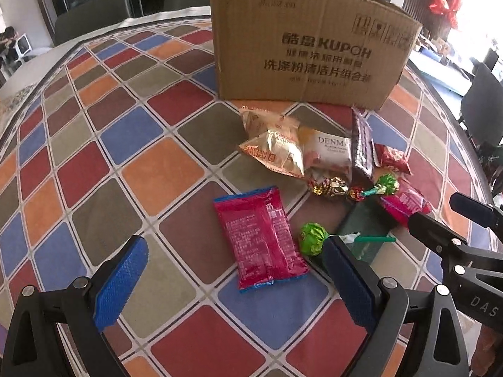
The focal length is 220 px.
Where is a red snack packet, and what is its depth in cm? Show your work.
Location: (254, 220)
Opposite edges: (230, 245), (289, 228)
Apparent size = √((289 - 230)² + (245 - 228)²) = 61 px
Real size ≈ 4.7 cm
Depth = focal length · real size / apparent size = 220 · 4.7 / 61 = 17.0 cm
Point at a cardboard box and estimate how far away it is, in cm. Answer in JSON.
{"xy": [293, 36], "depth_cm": 17.4}
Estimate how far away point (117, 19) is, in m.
0.566
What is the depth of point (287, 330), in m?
0.132
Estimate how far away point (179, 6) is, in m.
0.510
